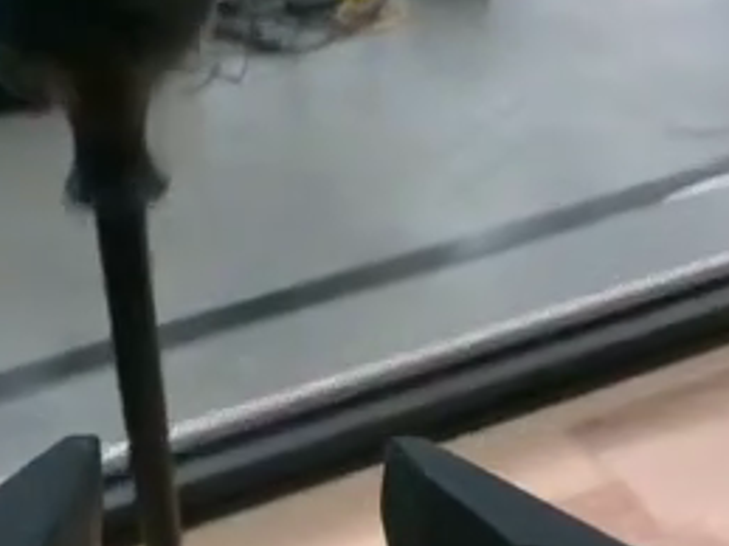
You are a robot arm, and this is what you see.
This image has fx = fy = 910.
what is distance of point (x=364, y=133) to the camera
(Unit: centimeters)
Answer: Approximately 235.4 cm
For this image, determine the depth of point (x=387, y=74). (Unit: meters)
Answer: Approximately 2.670 m
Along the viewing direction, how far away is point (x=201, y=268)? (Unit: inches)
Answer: Approximately 73.0 in
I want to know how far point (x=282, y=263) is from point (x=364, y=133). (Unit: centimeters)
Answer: Approximately 59.9 cm
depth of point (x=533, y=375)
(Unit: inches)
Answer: Approximately 11.8 in
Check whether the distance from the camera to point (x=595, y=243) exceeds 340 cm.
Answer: No
